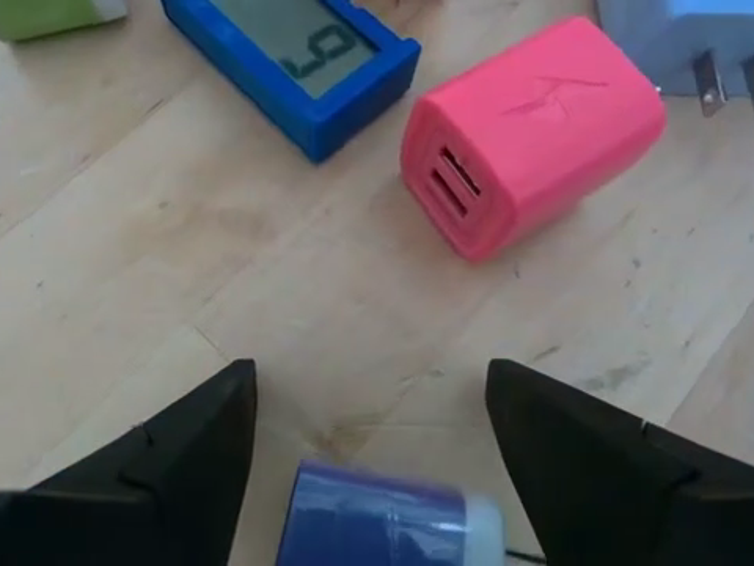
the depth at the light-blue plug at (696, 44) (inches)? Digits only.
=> 4.6
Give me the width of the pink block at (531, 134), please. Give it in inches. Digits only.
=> 1.3
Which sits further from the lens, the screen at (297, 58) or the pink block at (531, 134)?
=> screen
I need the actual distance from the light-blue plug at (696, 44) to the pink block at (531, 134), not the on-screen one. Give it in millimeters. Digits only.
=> 62
